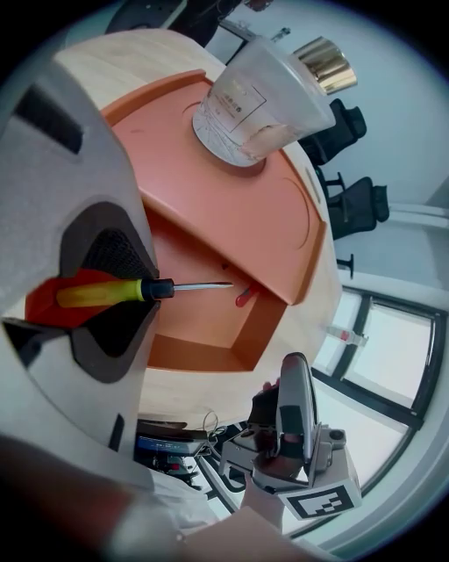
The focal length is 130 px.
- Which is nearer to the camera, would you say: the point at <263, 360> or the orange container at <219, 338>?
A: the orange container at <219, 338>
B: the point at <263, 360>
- A
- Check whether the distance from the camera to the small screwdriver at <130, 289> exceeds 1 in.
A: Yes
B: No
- A
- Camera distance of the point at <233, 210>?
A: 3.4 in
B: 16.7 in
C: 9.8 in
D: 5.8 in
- A
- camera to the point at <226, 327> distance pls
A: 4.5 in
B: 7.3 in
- B
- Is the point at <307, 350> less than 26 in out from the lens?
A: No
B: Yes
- B
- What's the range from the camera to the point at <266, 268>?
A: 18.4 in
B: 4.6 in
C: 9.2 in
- B
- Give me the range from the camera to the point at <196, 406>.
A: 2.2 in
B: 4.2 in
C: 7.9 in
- C
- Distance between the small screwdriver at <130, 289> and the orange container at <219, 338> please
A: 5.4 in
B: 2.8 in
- A
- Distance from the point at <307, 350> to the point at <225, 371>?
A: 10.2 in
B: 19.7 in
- B
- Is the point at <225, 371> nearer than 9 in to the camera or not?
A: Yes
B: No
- A
